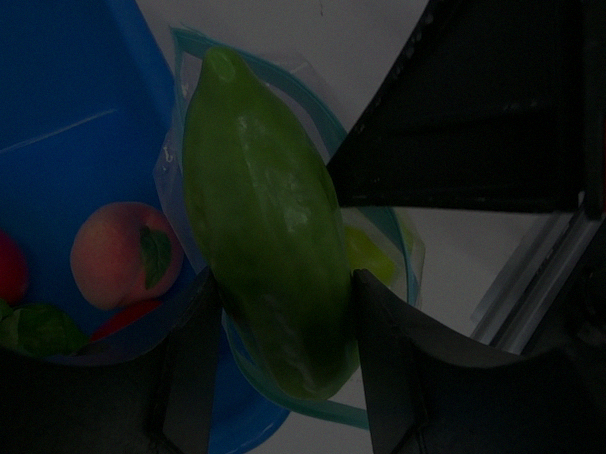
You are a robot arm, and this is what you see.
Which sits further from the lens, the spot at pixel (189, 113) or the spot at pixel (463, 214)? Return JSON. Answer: {"value": "spot at pixel (463, 214)"}
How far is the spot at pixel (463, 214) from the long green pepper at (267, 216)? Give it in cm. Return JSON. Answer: {"value_cm": 30.2}
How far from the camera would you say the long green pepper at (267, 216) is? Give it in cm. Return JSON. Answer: {"value_cm": 10.5}
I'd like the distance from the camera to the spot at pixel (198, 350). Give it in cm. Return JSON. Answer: {"value_cm": 10.2}
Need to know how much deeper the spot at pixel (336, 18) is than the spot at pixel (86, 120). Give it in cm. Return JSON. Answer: {"value_cm": 5.8}
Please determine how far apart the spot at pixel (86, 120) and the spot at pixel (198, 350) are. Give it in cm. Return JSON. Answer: {"value_cm": 31.4}
